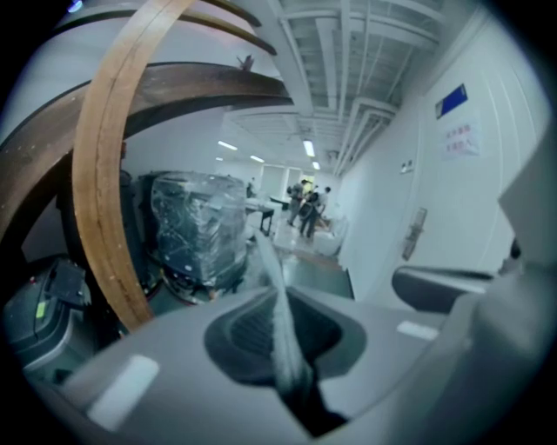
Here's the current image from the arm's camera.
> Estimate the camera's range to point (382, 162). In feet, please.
4.4 ft
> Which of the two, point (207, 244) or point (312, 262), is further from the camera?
point (312, 262)
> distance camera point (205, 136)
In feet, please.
5.7 ft
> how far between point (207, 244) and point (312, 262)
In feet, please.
5.4 ft
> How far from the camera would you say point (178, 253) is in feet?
2.6 ft
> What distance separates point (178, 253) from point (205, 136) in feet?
6.3 ft
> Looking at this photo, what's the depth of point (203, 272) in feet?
2.8 ft
